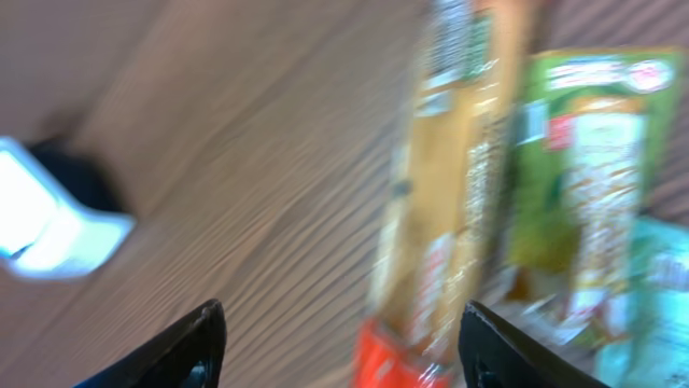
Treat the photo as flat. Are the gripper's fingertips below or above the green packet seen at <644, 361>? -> above
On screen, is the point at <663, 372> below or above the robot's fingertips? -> below
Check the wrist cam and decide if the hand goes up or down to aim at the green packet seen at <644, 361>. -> down
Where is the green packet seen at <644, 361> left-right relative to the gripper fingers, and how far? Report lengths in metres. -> right: 0.140 m
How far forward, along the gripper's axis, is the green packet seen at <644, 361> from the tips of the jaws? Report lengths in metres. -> 0.043 m
